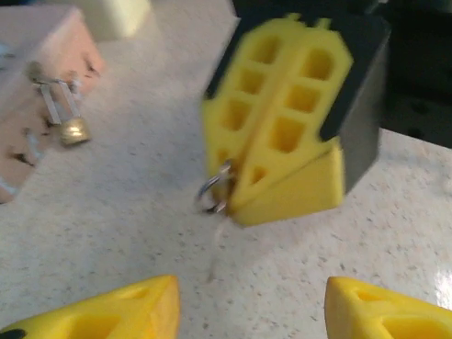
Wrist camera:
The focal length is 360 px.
Prompt: From the camera's view, which side of the padlock seen at column 73, row 130, right or left, is nearer to the gripper?
(A) left
(B) right
Response: B

Prompt: Between saying the padlock seen at column 73, row 130 is on the photo's right and saying it is on the photo's left, which is the mistake, the first or the second?
(A) the second
(B) the first
Response: B

